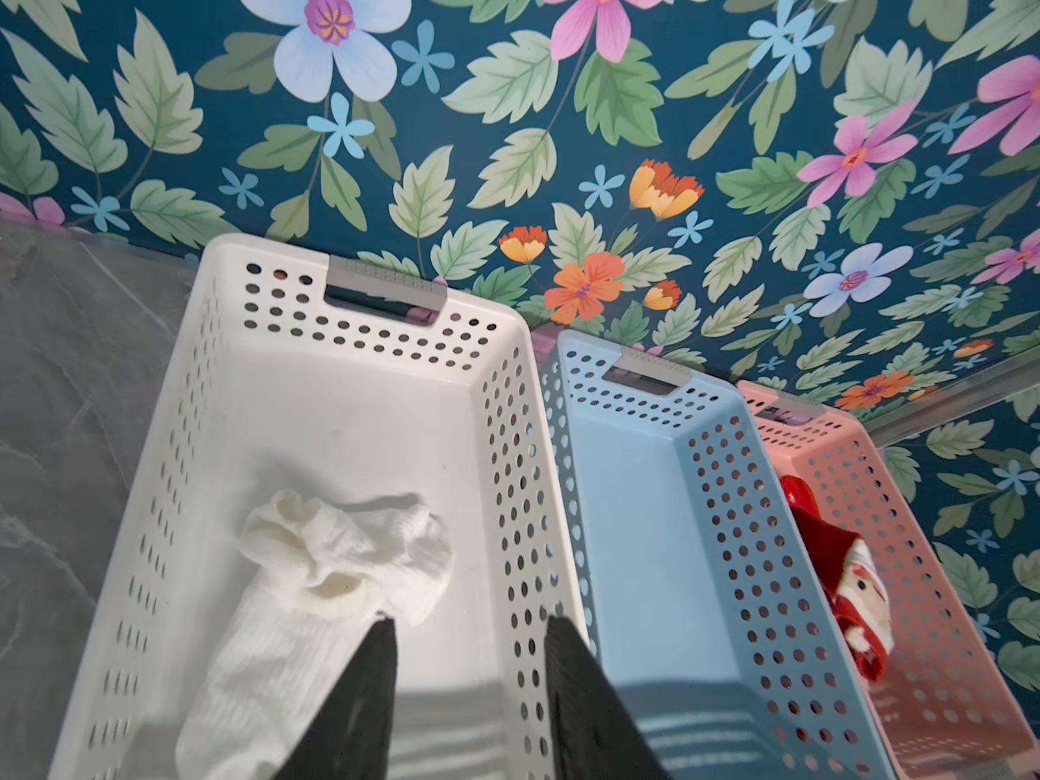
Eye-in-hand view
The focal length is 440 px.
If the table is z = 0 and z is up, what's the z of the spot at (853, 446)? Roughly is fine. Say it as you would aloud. six centimetres
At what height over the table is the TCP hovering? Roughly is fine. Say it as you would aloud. nineteen centimetres
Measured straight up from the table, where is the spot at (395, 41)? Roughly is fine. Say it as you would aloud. eighteen centimetres
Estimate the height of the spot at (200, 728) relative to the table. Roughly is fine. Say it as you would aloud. four centimetres
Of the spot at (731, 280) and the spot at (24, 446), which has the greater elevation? the spot at (731, 280)
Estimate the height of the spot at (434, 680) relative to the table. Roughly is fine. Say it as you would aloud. zero centimetres
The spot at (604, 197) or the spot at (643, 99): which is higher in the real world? the spot at (643, 99)
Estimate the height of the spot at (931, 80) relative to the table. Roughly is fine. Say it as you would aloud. twenty-nine centimetres
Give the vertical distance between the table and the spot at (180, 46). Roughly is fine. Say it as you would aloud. thirteen centimetres
